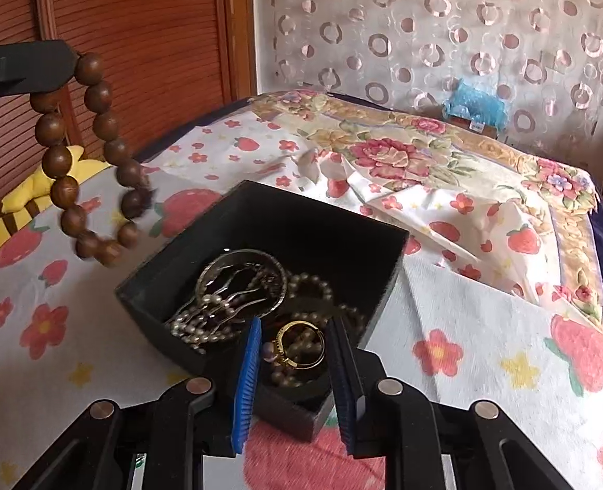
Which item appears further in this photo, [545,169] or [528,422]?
[545,169]

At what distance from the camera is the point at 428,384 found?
0.173 meters

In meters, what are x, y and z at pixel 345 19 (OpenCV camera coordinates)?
(0.277, -1.369, 1.587)

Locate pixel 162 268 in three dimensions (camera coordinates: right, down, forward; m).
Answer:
(-0.086, 0.015, 0.184)

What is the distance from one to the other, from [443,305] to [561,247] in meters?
0.747

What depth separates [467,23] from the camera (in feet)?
4.212

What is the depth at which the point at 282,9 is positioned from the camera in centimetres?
169.6

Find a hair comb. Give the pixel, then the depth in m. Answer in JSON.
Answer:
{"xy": [237, 283], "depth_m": 0.218}

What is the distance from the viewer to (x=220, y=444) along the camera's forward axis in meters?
0.066

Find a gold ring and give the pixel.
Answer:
(300, 343)

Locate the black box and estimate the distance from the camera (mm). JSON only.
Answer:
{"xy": [275, 218], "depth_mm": 232}

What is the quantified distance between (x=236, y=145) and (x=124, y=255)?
0.725 metres

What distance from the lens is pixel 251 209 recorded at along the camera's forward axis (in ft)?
0.778

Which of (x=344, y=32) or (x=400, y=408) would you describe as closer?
(x=400, y=408)

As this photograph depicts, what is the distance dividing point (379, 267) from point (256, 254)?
0.273ft

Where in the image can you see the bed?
(9, 364)

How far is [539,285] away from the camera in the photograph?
0.469m

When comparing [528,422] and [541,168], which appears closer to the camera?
[528,422]

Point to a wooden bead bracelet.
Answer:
(97,157)

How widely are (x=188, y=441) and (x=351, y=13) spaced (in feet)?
6.860

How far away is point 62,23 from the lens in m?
0.499

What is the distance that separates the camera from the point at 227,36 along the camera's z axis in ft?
3.473
